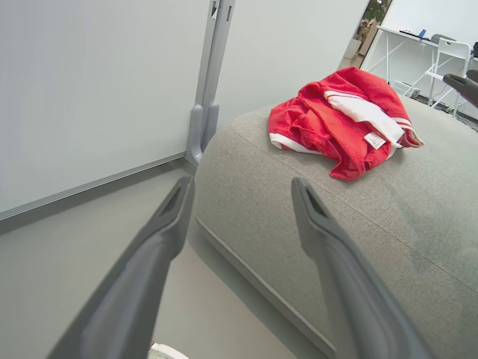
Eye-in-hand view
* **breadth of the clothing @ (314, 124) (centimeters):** 19
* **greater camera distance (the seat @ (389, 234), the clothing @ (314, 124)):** clothing
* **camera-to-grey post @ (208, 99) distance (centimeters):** 73
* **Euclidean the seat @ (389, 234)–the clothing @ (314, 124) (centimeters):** 18
